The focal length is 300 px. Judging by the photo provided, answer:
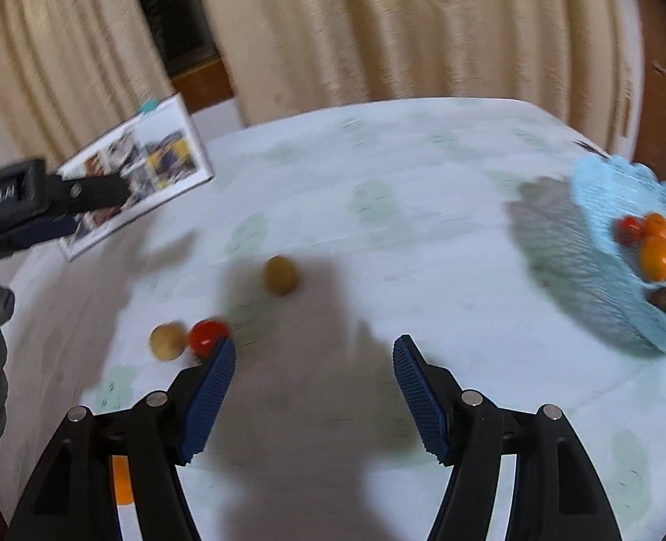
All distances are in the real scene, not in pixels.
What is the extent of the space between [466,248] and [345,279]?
0.307 ft

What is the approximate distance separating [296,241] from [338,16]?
609 millimetres

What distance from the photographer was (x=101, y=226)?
34.4cm

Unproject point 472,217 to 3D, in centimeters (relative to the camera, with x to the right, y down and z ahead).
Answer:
(11.7, -4.4, 22.5)

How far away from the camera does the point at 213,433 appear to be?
0.469 ft

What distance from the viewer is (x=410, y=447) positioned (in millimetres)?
123

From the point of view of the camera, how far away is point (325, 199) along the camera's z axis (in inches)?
11.09

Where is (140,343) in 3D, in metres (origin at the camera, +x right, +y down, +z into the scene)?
(-0.155, 0.061, 0.197)

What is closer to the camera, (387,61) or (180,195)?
(180,195)

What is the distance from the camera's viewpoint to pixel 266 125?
16.72 inches

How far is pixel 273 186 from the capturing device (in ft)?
1.057

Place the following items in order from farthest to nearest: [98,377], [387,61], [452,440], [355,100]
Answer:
[355,100] > [387,61] > [98,377] > [452,440]

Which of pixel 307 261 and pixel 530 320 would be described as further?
pixel 307 261

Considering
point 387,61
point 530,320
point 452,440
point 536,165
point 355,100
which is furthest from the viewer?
point 355,100

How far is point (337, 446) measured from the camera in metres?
0.130

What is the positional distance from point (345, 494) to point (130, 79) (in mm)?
790

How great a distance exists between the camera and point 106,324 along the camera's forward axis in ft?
0.722

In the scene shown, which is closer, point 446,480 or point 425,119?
point 446,480

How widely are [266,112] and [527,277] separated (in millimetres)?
652

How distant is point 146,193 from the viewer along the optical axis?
355 mm

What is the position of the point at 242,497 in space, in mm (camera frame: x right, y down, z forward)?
(-45, 119, 114)

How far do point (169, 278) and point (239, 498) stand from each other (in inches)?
8.08

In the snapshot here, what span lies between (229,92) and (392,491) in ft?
2.664
